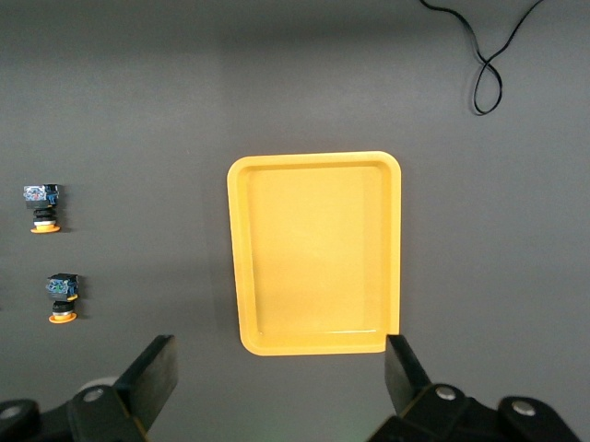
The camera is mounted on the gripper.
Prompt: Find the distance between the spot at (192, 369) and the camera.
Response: 645 mm

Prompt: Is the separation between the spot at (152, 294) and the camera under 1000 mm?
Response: Yes

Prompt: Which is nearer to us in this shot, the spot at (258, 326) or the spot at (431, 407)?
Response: The spot at (431, 407)

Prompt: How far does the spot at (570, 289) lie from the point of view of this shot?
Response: 595 mm

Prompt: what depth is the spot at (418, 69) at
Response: 537 mm

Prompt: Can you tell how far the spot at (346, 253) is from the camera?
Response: 593 mm

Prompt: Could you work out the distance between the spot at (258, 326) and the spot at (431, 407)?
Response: 547 mm

